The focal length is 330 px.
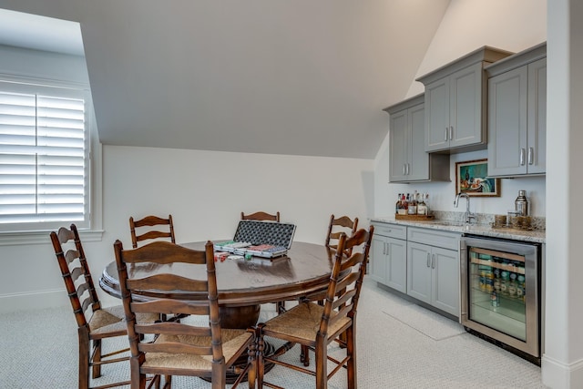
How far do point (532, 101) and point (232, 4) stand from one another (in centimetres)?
250

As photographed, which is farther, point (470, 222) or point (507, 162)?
point (470, 222)

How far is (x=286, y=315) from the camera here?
1.94 m

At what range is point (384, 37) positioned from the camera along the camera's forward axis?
3.53m

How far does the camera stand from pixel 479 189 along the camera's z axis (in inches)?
130

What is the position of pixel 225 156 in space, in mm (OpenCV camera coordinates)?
(-797, -462, 3963)

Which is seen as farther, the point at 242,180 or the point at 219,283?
the point at 242,180

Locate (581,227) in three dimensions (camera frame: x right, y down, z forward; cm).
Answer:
(179, 20, 203)

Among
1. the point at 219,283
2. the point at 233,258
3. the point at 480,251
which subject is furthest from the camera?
the point at 480,251

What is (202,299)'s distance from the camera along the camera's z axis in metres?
1.49

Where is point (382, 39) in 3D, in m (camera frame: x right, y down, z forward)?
(0.97, -1.66, 3.53)

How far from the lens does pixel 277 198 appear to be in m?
4.23

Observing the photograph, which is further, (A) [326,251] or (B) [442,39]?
(B) [442,39]

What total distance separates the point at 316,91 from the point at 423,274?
2249 mm

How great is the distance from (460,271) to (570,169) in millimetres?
1212

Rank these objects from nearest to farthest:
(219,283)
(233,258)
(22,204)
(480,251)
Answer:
(219,283) < (233,258) < (480,251) < (22,204)

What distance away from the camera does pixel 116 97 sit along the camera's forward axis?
3.07m

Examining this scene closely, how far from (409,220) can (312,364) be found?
2.05 meters

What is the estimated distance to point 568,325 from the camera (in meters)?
1.98

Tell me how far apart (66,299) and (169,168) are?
1685mm

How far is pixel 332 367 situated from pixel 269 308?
1.23m

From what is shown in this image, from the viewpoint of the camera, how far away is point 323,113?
3.94 m

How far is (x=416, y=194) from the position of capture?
158 inches
